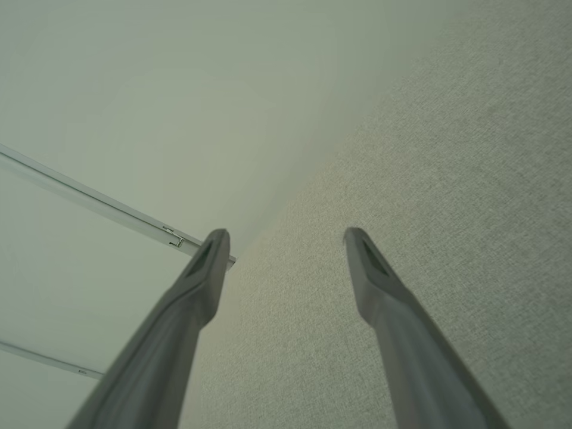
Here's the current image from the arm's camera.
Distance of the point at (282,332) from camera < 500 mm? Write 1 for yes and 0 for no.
1

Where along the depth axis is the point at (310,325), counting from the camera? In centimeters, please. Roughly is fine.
Its depth is about 26 cm.

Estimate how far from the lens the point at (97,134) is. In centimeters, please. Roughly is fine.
67 cm or so.

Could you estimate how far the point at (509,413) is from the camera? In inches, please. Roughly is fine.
Roughly 5 in from the viewpoint.

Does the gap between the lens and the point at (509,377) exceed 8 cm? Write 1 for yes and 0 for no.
1

